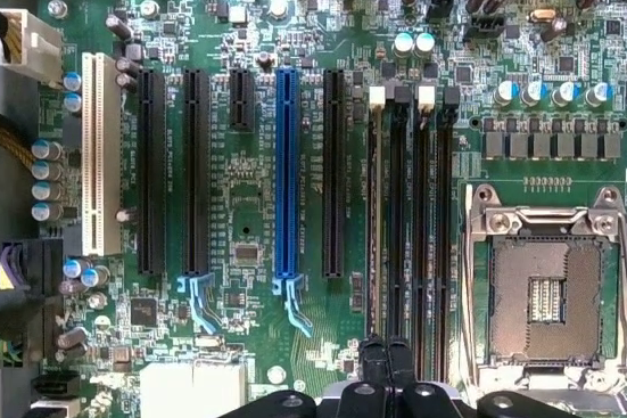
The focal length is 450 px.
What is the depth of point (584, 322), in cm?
19.9
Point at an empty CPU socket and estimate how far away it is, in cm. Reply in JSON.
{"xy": [545, 293], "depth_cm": 19.9}
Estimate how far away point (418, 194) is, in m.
0.198
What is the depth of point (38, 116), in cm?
20.2
